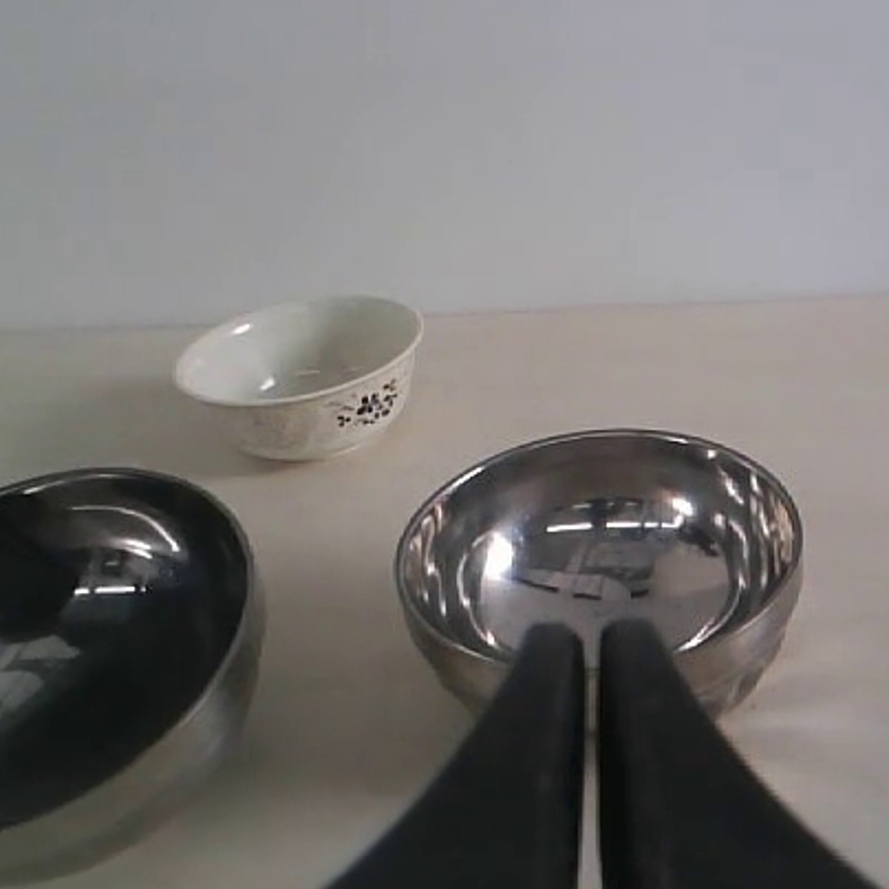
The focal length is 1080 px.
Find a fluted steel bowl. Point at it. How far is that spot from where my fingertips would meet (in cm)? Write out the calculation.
Where the fingertips would meet: pixel (594, 697), depth ≈ 12.0 cm
Fluted steel bowl: pixel (590, 530), depth ≈ 41.1 cm
Forward = object depth − fingertip depth = 41.1 − 12.0 = 29.1 cm
Right of the fingertips ≈ -0.3 cm
Down from the fingertips ≈ 1.4 cm
Distance = √(forward² + right² + down²) = √(29.1² + (-0.3)² + 1.4²) = 29.1 cm
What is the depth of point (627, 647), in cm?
10.9
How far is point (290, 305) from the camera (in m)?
0.614
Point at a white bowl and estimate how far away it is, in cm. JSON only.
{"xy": [301, 373], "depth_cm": 61.2}
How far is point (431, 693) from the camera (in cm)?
40.7
